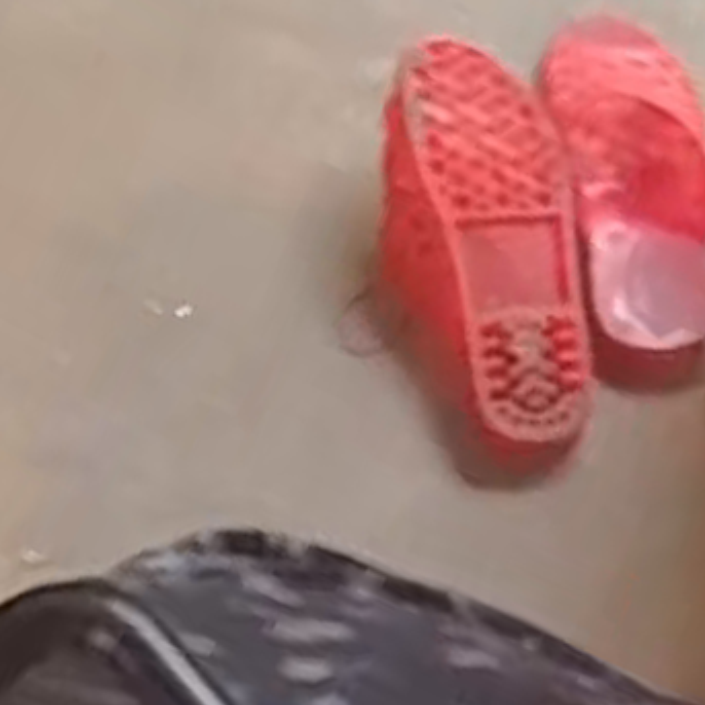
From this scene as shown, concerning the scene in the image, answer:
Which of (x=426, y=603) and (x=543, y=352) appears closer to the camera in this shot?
(x=426, y=603)

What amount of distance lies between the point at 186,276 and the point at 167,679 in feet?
1.848

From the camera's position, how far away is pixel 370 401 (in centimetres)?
85.7

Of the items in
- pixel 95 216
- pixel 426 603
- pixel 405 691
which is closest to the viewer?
pixel 405 691

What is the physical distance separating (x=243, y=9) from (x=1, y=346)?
264 millimetres

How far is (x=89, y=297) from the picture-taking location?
2.961ft

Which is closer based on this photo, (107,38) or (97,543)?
(97,543)

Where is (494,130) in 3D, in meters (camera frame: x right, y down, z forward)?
(0.079, -0.124, 0.871)

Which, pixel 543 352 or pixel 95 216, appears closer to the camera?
pixel 543 352

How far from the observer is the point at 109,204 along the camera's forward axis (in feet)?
3.052

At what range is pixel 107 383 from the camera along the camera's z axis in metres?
0.872

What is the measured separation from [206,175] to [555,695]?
58.2cm

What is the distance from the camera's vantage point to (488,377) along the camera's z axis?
822mm

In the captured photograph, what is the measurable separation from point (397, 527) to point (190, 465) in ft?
0.373

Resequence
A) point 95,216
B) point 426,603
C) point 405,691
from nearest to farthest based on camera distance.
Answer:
point 405,691 → point 426,603 → point 95,216

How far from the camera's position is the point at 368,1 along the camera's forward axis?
100.4 centimetres

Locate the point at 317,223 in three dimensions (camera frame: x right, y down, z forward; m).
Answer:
(-0.020, -0.076, 0.922)

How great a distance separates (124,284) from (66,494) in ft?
0.429

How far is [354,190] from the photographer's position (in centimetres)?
92.8

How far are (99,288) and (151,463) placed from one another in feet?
0.387

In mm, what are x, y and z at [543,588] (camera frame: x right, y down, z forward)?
(100, 124, 829)

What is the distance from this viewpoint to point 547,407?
82.6cm

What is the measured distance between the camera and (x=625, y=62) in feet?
2.972
